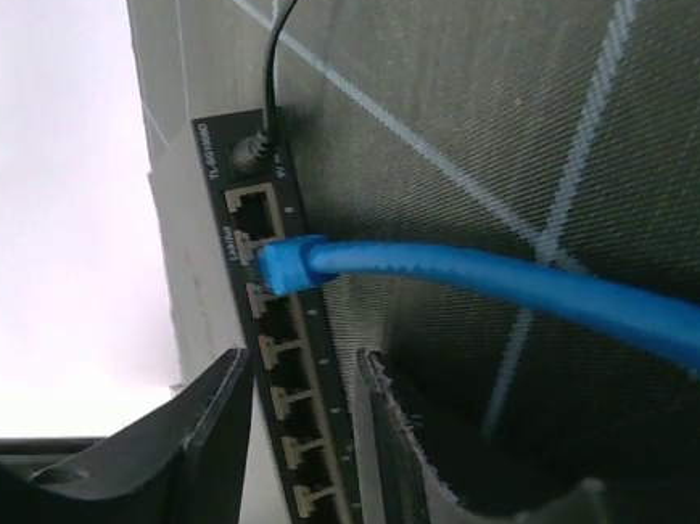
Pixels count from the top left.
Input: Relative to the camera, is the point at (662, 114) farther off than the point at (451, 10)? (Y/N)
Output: N
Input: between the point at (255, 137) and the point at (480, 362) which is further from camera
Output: the point at (255, 137)
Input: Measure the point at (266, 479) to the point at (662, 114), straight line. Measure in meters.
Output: 0.149 meters
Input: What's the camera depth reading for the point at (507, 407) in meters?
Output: 0.109 meters
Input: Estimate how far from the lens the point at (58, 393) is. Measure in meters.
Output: 0.545 meters
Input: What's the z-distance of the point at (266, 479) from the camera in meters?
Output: 0.182 meters
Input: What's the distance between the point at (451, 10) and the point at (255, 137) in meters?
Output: 0.067 meters
